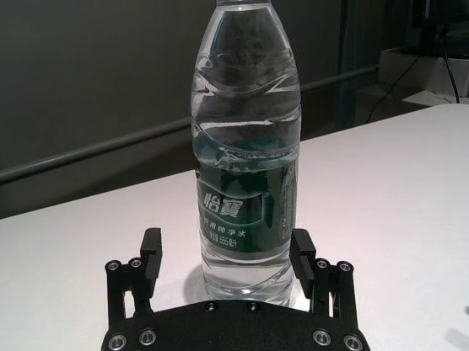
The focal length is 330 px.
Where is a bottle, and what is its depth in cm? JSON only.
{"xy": [246, 111], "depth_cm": 16.4}
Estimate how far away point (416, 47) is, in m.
0.98
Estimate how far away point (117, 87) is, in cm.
81.9
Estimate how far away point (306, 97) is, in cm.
117.5
